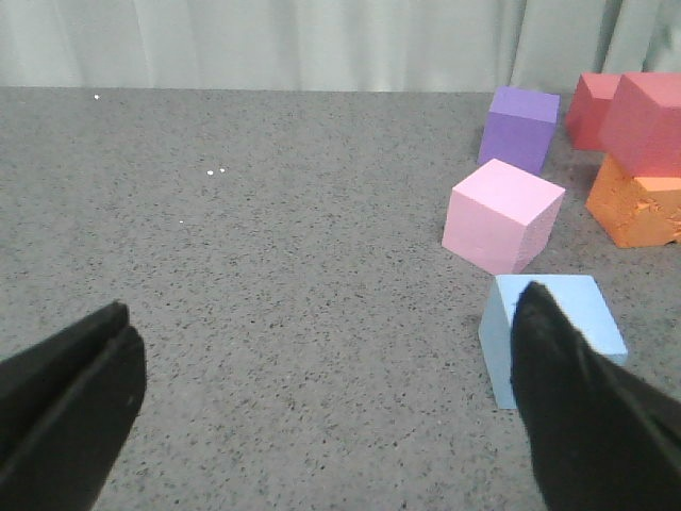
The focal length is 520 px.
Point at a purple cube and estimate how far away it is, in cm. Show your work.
Position in the image: (524, 116)
Edge pixels: (486, 123), (552, 136)
Size in pixels = sqrt((552 - 486)^2 + (136 - 123)^2) = 67 px
Real size ≈ 6.0 cm
Distance from the camera = focal length * real size / size in pixels = 520 * 6.0 / 67 = 46.6 cm
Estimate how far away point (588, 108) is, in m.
0.526
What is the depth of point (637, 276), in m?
0.411
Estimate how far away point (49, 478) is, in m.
0.069
